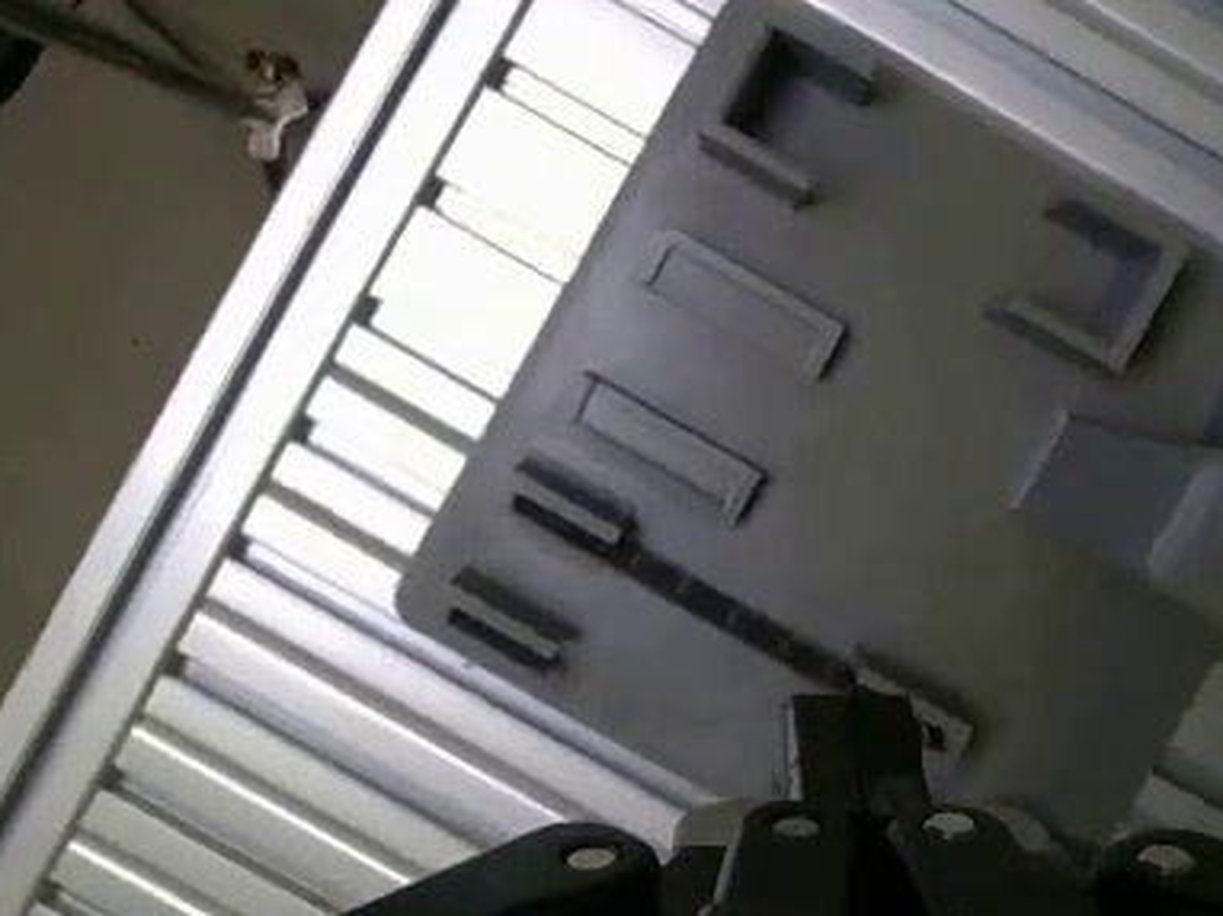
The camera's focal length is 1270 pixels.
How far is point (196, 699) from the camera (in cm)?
37.4
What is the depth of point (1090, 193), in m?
0.32
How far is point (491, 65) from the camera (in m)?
0.37
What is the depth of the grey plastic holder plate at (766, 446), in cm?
36.7
